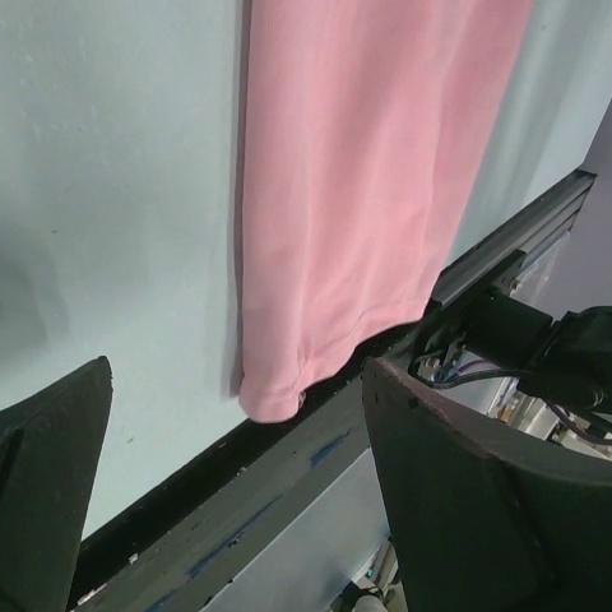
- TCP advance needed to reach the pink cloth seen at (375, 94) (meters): 0.110
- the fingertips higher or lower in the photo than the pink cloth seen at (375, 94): lower
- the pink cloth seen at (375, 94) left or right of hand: right
